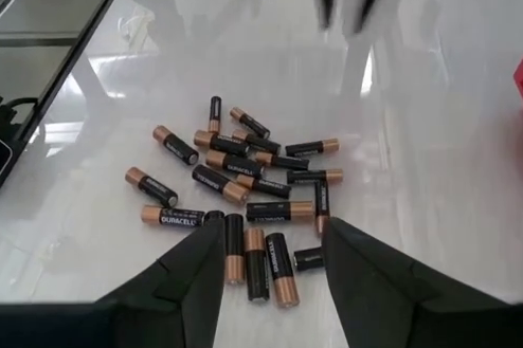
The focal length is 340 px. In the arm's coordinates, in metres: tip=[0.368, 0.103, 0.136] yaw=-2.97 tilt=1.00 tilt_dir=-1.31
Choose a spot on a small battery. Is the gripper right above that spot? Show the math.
Small battery: pixel (254, 235)
Spot straight below the gripper: (288, 331)
Error right in the picture ≈ -0.018 m
Error up in the picture ≈ 0.060 m
Picture right, in the arm's axes = (cos(yaw), sin(yaw)) = (cos(-2.97), sin(-2.97)) = (-0.985, -0.171)
Picture up, in the arm's axes = (-sin(yaw), cos(yaw)) = (0.171, -0.985)
Move = error right × picture right + error up × picture up = -0.018 × (-0.985, -0.171) + 0.060 × (0.171, -0.985) = (0.028, -0.056) m
New position = tip + move = (0.368, 0.103) + (0.028, -0.056) = (0.396, 0.047) m
Distance to move = √(0.028² + (-0.056)²) = 0.063 m
Lined up (within 0.02 m)? 0.063 ≥ 0.02, so no
